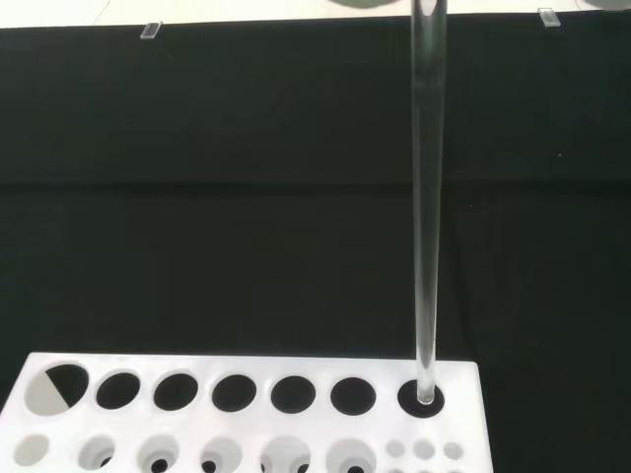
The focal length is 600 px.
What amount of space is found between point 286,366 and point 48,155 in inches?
15.55

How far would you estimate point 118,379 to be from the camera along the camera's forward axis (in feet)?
0.982

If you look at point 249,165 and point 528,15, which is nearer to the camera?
point 249,165

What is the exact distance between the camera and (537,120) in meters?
0.575

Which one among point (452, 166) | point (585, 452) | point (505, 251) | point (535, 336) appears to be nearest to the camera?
point (585, 452)

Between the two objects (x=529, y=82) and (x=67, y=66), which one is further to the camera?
(x=67, y=66)

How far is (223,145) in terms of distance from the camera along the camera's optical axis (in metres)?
0.573

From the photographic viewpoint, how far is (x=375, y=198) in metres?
0.507

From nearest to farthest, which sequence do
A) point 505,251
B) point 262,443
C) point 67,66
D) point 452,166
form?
point 262,443 < point 505,251 < point 452,166 < point 67,66

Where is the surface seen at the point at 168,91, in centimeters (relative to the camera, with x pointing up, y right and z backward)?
(15.7, -16.1, -65.0)

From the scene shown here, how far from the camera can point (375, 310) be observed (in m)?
0.422

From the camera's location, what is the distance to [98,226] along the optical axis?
50.1cm

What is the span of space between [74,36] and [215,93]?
0.244 metres

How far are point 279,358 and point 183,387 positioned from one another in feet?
0.159

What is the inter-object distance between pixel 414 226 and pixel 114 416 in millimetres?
274

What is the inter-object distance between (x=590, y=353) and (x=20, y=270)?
0.415 m

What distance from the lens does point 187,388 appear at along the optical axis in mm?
295

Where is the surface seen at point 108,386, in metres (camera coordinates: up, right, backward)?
(-0.074, -0.103, -0.297)

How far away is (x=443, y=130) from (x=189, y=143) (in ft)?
0.792

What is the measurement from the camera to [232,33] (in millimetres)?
741

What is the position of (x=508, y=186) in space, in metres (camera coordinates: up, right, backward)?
(0.042, 0.160, -0.509)

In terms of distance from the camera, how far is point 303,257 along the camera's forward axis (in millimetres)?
463

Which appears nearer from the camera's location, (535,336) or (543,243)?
(535,336)
